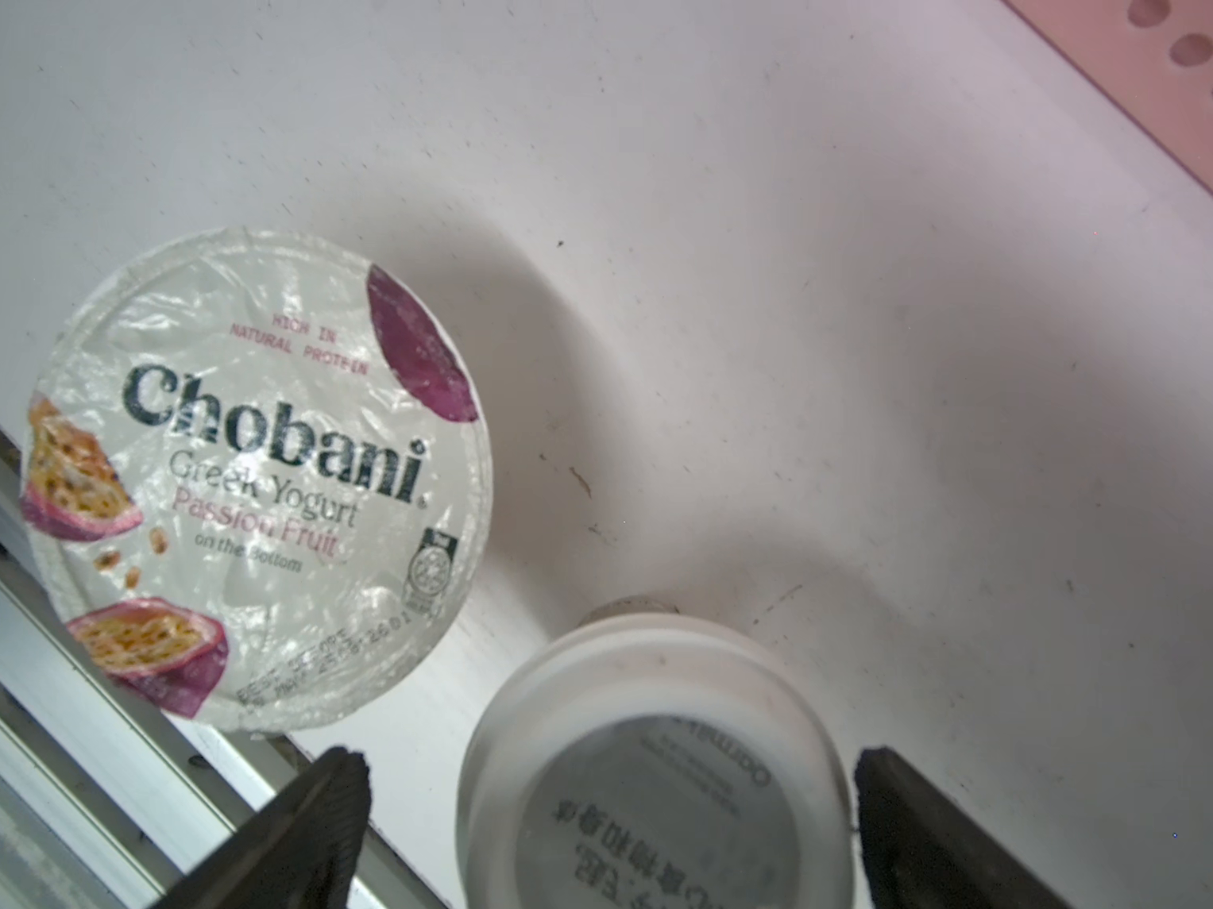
Looking at the wider Chobani cup, how wide is it?
0.093 meters
